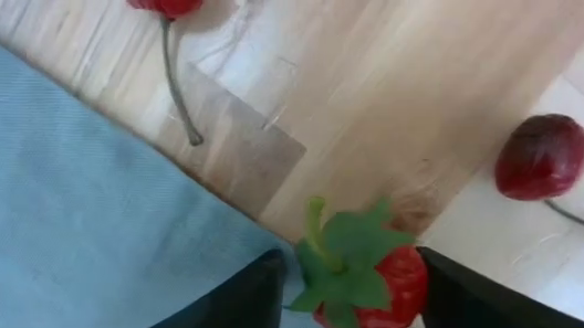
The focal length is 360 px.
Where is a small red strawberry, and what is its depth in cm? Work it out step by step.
Location: (365, 271)
Opposite edges: (300, 262), (427, 279)
Span in the image = √((427 − 300)² + (279 − 262)²) = 128 px
Actual span ≈ 3.5 cm
Depth = focal length × actual span / span in the image = 360 × 3.5 / 128 = 9.8 cm
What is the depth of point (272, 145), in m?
0.10
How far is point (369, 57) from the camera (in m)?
0.10
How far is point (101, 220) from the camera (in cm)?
10.5
